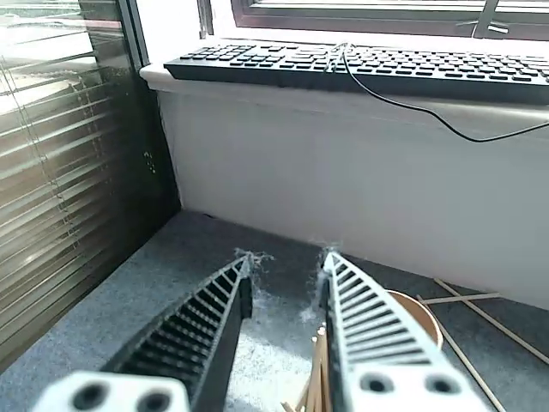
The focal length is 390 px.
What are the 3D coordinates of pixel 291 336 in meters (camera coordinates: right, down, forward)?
(0.021, 0.165, 0.492)

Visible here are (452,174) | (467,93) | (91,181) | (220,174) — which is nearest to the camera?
(467,93)

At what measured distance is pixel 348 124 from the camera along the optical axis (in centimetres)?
48.1

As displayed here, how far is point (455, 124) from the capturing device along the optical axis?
0.398m

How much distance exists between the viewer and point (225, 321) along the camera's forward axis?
10.3 centimetres

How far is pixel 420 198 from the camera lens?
19.59 inches

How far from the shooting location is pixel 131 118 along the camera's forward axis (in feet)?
1.921

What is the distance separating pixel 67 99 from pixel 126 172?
0.141 m

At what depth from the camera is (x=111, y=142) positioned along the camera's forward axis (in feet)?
1.865

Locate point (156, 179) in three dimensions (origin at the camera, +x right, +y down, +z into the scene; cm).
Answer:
(-20.0, -4.4, 65.9)

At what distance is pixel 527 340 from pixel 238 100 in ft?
1.529

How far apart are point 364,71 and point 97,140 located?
376 mm

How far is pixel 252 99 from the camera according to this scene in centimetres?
49.5

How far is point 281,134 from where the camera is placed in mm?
535

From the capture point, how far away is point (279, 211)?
2.045 feet

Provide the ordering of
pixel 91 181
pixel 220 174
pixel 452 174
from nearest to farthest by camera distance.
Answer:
pixel 452 174 → pixel 91 181 → pixel 220 174

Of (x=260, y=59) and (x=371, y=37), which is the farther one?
(x=371, y=37)

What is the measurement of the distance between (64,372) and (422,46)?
0.593 meters

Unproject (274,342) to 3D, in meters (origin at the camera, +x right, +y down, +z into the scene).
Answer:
(0.001, 0.171, 0.486)

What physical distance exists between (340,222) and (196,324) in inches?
19.43

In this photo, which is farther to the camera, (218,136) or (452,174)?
(218,136)

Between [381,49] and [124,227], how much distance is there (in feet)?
1.529

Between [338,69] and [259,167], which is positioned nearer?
[338,69]
